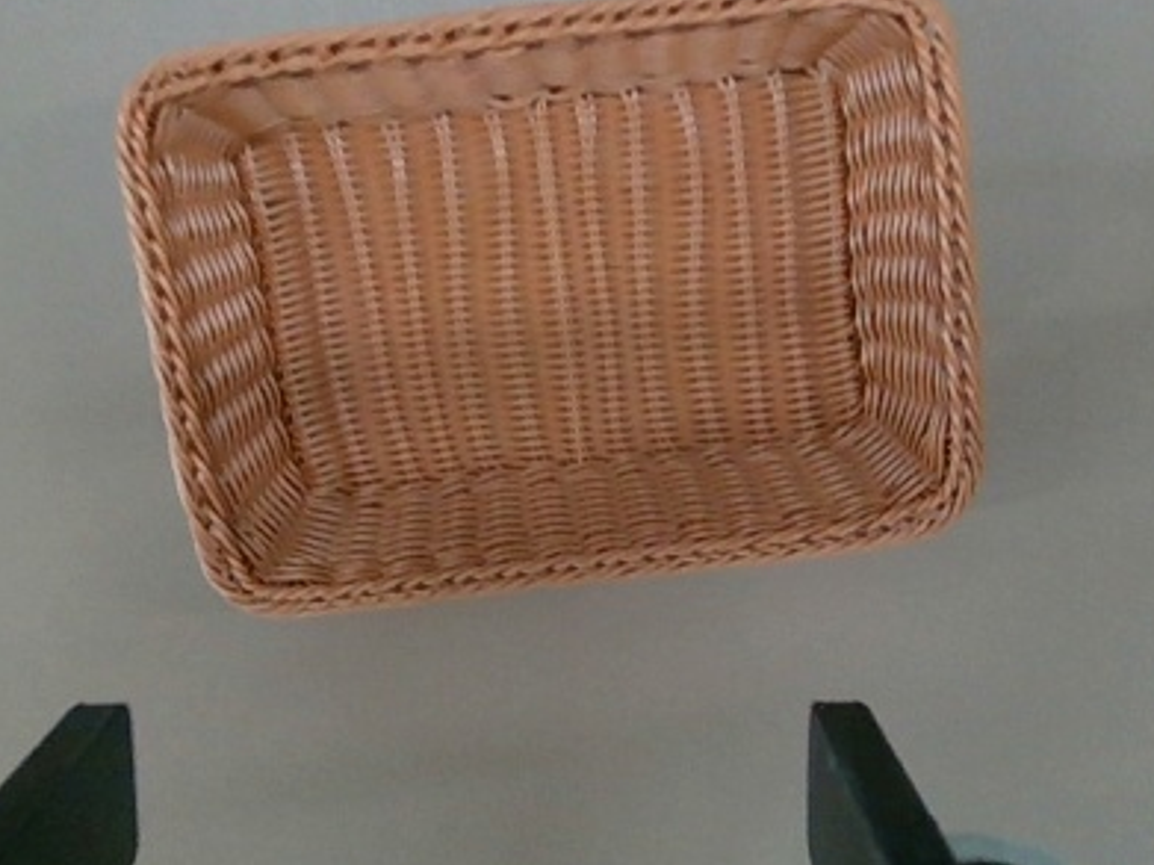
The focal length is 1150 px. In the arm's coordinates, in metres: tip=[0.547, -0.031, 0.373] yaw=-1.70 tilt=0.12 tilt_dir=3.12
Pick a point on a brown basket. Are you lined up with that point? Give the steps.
Brown basket: at (568, 290)
Going straight down, the gripper lands at: (513, 268)
Error right in the image ≈ 0.025 m
Error up in the image ≈ -0.011 m
Image right, in the arm's axes = (cos(yaw), sin(yaw)) = (cos(-1.70), sin(-1.70)) = (-0.129, -0.992)
Image up, in the arm's axes = (-sin(yaw), cos(yaw)) = (0.992, -0.129)
Move = error right × image right + error up × image up = 0.025 × (-0.129, -0.992) + (-0.011) × (0.992, -0.129) = (-0.014, -0.023) m
New position = tip + move = (0.547, -0.031) + (-0.014, -0.023) = (0.533, -0.054) m
Distance to move = √((-0.014)² + (-0.023)²) = 0.027 m
Lined up (within 0.02 m)? 0.027 ≥ 0.02, so no
